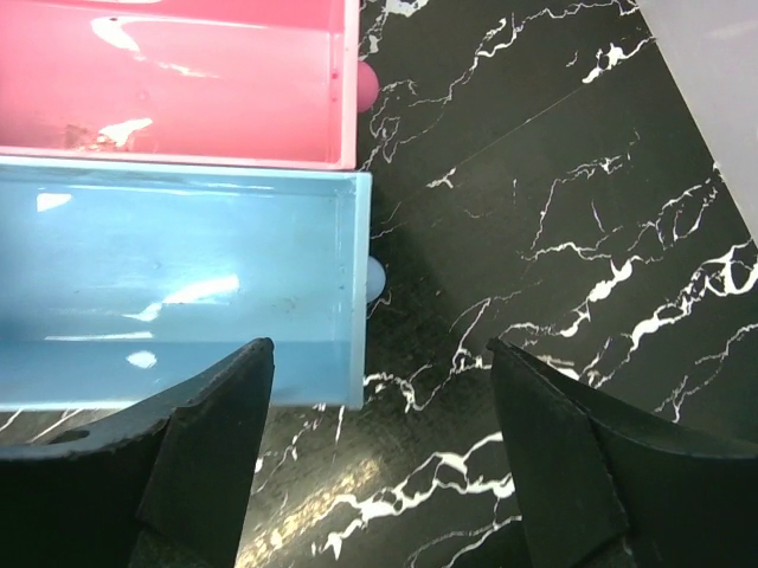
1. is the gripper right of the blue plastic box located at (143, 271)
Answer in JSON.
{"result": true}
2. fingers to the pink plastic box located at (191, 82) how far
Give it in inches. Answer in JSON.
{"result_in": 5.6}
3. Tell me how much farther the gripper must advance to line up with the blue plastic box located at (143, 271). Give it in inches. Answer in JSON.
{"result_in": 2.2}
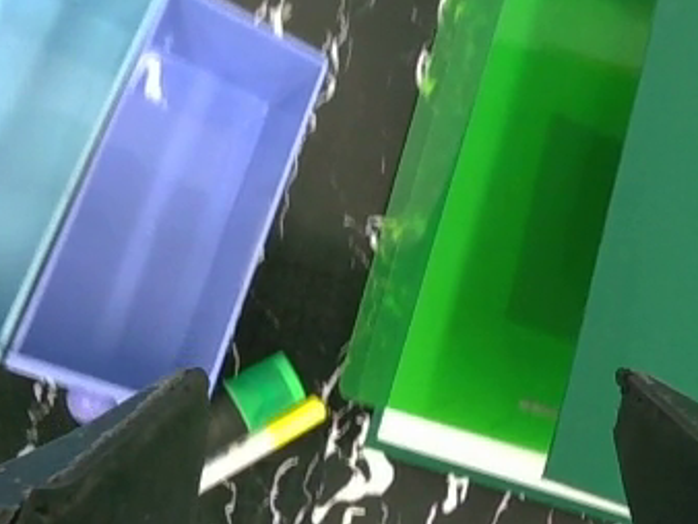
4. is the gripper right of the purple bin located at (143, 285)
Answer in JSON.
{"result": true}
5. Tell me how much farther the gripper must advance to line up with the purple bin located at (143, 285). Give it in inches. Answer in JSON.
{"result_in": 6.4}
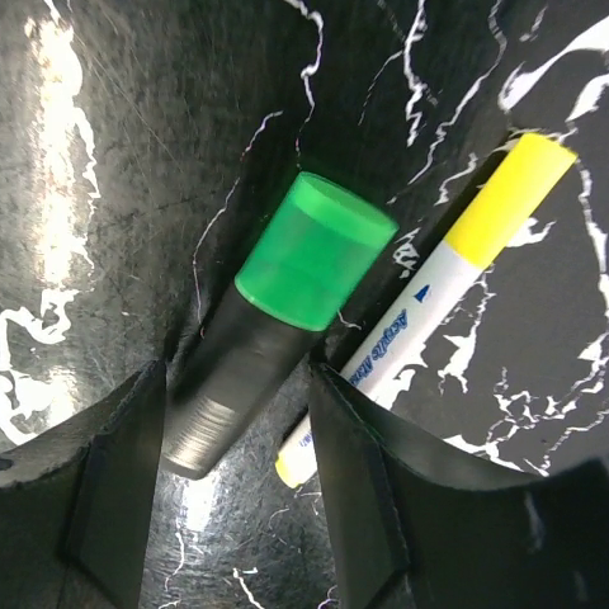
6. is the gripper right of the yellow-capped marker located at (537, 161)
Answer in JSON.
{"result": false}
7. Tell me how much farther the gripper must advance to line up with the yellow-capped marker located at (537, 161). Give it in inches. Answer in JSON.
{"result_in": 0.5}
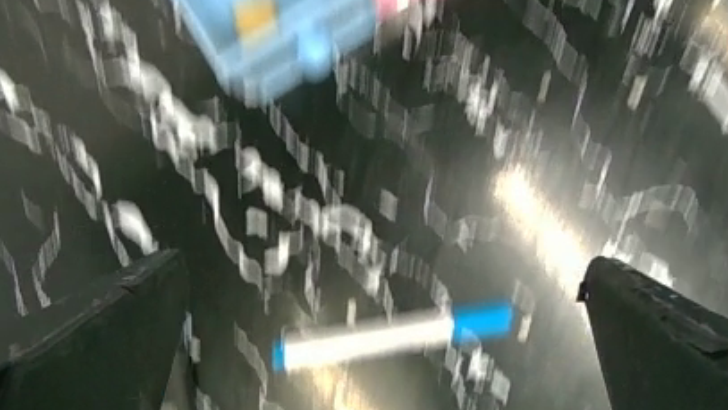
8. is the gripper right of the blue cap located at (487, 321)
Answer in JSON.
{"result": false}
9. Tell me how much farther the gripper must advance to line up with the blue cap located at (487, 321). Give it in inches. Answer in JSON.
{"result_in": 3.8}
